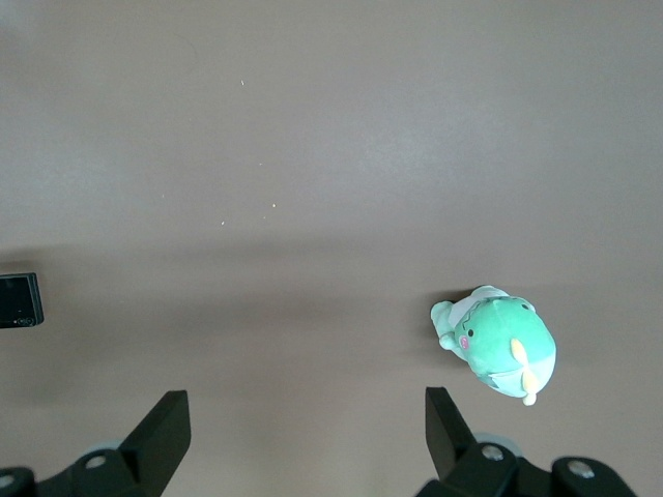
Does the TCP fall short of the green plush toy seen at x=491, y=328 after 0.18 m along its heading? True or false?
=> True.
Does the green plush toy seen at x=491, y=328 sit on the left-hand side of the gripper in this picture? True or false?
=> False.
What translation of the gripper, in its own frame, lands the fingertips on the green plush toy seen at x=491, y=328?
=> Right 0.185 m, down 0.057 m, forward 0.264 m.
